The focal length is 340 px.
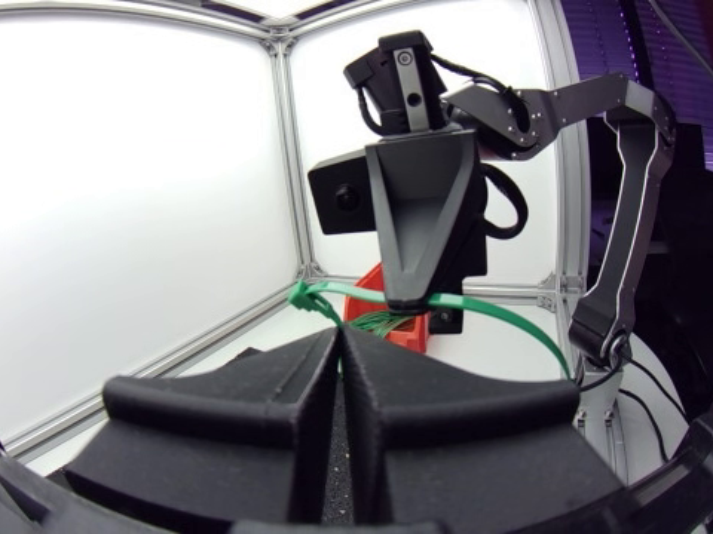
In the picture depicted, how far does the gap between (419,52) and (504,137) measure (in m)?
0.122

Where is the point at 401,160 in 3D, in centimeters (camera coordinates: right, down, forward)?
(1.9, -4.4, 13.6)

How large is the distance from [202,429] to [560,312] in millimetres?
709

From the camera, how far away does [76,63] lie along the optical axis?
36.3 cm

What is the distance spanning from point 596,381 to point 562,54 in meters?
0.626

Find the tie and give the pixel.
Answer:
(517, 322)

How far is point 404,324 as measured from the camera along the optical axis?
655 mm

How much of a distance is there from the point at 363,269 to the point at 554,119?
0.746m

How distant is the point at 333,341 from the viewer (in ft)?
0.294

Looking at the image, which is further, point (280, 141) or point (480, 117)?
point (280, 141)

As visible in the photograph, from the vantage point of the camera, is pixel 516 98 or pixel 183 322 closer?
pixel 516 98

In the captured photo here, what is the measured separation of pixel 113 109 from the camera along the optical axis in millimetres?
464

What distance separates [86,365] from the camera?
0.455m

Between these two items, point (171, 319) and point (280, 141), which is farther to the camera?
point (280, 141)

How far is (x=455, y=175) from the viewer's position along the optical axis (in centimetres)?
13.0

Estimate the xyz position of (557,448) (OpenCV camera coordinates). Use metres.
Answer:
(0.029, 0.026, 0.036)

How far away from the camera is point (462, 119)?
0.216 metres

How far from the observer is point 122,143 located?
49.7 cm
